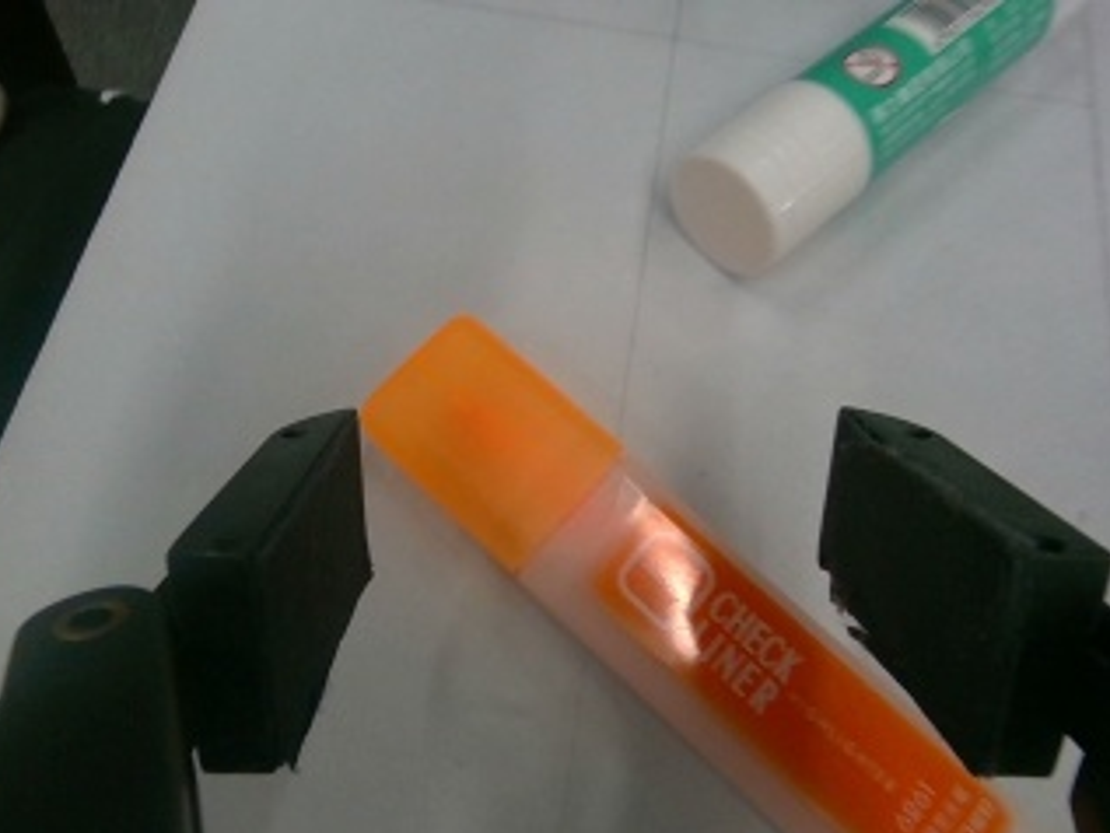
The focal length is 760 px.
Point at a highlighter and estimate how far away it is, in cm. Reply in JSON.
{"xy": [835, 761], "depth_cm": 10.5}
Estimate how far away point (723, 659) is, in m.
0.11
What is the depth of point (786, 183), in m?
0.13
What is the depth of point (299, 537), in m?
0.07
